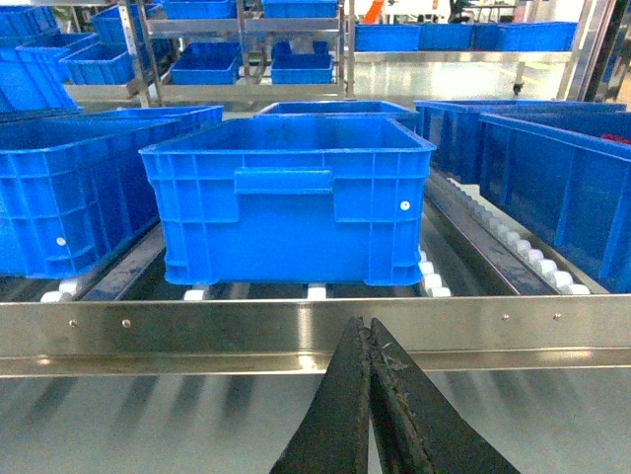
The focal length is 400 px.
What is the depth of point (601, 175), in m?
0.463
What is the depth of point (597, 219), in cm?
47.6
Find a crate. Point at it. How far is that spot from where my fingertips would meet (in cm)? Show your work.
Where the fingertips would meet: pixel (356, 333), depth ≈ 10.1 cm
Crate: pixel (287, 197), depth ≈ 42.0 cm
Ahead = object depth − fingertip depth = 42.0 − 10.1 = 31.9 cm
Right of the fingertips ≈ -4.5 cm
Down from the fingertips ≈ -7.3 cm
Straight-line distance = √(ahead² + right² + down²) = √(31.9² + (-4.5)² + (-7.3)²) = 33.0 cm
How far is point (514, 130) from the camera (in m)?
0.677
